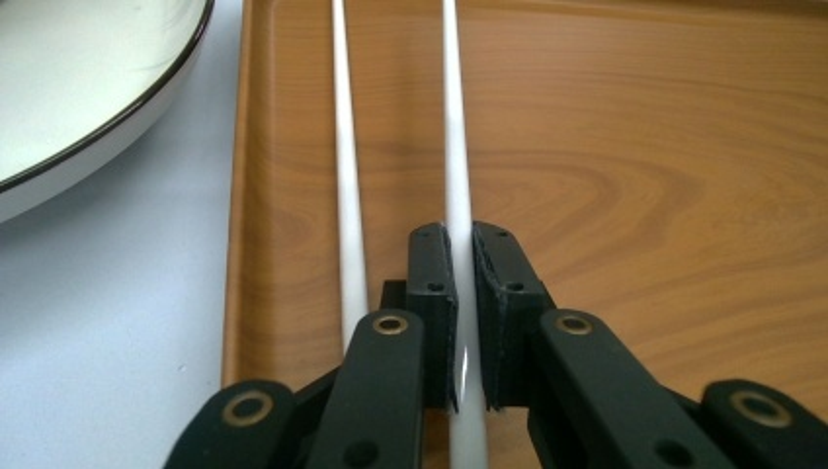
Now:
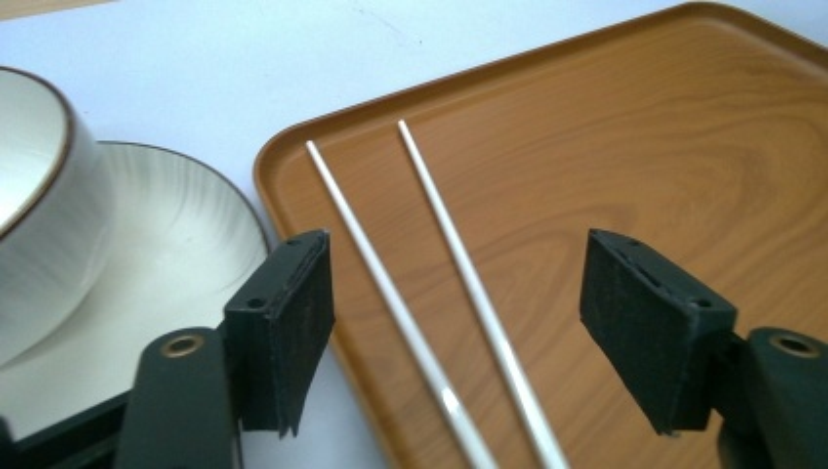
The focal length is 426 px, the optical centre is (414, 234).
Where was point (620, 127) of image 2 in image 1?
[718, 98]
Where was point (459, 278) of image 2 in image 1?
[442, 173]
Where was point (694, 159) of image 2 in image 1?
[803, 163]
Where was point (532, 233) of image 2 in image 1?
[557, 161]
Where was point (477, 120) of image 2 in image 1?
[545, 28]
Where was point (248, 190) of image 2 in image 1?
out of view
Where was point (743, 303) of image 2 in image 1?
[809, 347]
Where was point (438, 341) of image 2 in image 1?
[379, 228]
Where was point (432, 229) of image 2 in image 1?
[435, 111]
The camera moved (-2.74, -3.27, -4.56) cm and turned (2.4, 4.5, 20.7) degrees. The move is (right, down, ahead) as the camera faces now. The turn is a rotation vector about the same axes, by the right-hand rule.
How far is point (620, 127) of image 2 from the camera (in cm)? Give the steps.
Same point in image 1: (718, 98)
Lens distortion: small
Without the rotation = (718, 98) rotated by (-2.4, -4.5, -20.7) degrees = (607, 36)
Shift in y = 36 - 127 = -91 px
Pixels from centre = 36 - 234 = -198 px
Depth = (focal length × move down - pixels from centre × move ahead) / shift = (426 × (-3.27) - (-198) × (-4.56)) / (-91) = (-1393.02 - 902.88) / (-91) = -2295.9 / (-91) = 25.2 cm
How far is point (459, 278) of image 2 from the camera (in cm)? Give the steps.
Same point in image 1: (442, 173)
Lens distortion: small
Without the rotation = (442, 173) rotated by (-2.4, -4.5, -20.7) degrees = (389, 191)
Shift in y = 191 - 278 = -87 px
Pixels from centre = 191 - 234 = -43 px
Depth = (focal length × move down - pixels from centre × move ahead) / shift = (426 × (-3.27) - (-43) × (-4.56)) / (-87) = (-1393.02 - 196.08) / (-87) = -1589.1 / (-87) = 18.3 cm
